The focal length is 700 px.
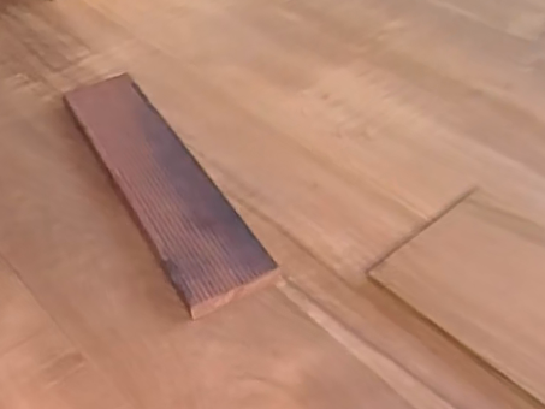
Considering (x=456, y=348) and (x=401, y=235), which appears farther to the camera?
(x=401, y=235)

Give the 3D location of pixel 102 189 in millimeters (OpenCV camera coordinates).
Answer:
(-180, -16, 740)

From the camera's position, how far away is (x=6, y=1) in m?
1.068

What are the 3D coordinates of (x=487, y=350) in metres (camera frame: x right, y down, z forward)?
(0.174, 0.119, 0.575)

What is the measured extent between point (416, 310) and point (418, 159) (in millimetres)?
205

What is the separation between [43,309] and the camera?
2.077ft

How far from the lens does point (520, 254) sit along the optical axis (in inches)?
25.10

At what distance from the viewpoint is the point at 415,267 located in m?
0.638

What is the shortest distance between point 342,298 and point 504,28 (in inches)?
19.77

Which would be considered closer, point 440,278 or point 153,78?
point 440,278

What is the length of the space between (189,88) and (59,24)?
276 millimetres

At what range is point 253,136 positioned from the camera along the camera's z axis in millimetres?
812

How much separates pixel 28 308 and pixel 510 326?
0.423 meters

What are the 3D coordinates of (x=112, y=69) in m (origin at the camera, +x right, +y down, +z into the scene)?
(-0.213, -0.180, 0.928)

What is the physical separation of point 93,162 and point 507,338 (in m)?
0.457

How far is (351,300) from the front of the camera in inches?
24.83

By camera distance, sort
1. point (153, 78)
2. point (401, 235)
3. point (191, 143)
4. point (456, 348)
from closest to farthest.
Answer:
1. point (456, 348)
2. point (401, 235)
3. point (191, 143)
4. point (153, 78)

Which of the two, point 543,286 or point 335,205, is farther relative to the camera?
point 335,205

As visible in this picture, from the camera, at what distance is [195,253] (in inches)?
25.70

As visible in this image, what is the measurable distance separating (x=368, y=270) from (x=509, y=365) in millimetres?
145

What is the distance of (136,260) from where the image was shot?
665 millimetres

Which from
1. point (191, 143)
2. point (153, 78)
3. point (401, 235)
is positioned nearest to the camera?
point (401, 235)

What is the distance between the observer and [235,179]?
755 mm
